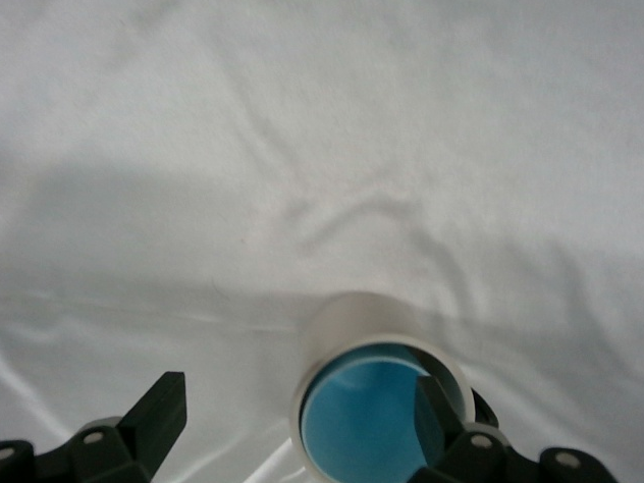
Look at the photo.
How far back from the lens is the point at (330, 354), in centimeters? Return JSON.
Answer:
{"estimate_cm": 19.0}
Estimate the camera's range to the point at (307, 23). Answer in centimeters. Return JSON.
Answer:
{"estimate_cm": 24.6}
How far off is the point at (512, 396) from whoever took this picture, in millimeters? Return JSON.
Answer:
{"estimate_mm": 292}
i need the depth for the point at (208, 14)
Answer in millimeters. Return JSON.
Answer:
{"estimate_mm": 244}
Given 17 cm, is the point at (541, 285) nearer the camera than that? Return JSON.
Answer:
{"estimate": false}
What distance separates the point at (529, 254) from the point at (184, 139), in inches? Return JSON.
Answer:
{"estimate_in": 9.7}
